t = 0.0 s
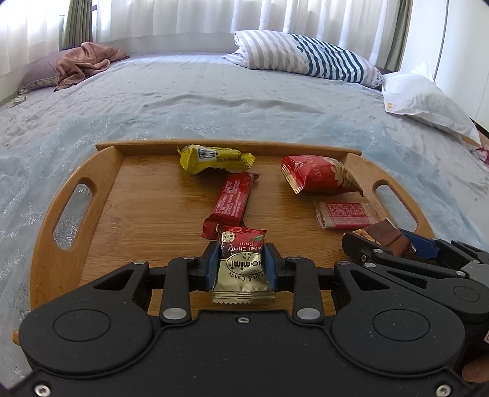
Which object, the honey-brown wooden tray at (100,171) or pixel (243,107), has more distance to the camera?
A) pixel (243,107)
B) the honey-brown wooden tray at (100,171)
A)

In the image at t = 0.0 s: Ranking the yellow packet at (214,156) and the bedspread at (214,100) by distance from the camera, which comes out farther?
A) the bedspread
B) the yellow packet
A)

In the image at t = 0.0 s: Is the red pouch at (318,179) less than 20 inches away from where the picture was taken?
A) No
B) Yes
B)

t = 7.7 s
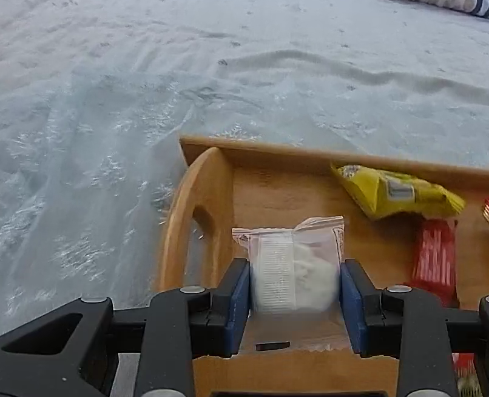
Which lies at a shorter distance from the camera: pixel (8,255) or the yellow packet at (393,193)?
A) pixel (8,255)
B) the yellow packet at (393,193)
A)

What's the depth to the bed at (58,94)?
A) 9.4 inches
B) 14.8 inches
B)

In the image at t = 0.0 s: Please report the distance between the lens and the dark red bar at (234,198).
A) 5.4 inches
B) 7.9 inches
B)

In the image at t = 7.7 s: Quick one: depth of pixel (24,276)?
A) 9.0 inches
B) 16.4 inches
A)

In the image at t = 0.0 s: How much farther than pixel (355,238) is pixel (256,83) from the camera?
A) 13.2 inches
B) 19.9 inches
B)

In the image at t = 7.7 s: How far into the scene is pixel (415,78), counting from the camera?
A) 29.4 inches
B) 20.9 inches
B)

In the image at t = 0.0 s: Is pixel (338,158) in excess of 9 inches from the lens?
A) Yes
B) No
A)

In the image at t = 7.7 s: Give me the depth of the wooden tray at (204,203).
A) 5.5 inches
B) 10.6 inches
B)

